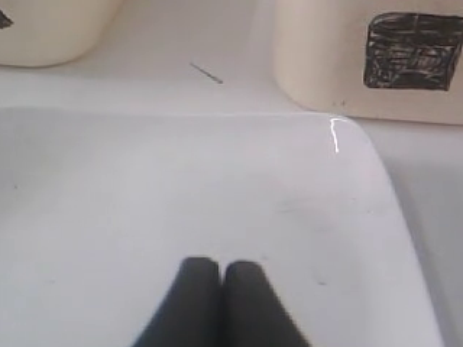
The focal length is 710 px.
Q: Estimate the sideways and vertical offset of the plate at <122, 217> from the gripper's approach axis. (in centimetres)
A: Go 5.1 centimetres to the left and 11.9 centimetres down.
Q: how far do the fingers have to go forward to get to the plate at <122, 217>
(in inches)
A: 9.7 inches along the approach axis.
